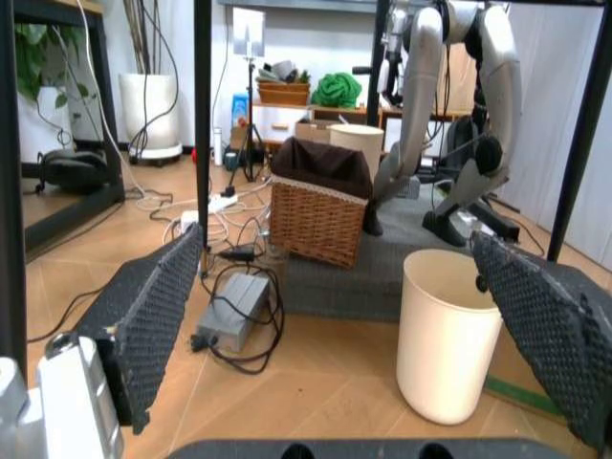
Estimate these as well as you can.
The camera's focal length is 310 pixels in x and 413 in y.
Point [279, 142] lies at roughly 238 centimetres from the camera.
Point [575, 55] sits 157 centimetres from the camera.
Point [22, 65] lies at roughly 204 centimetres from the camera.
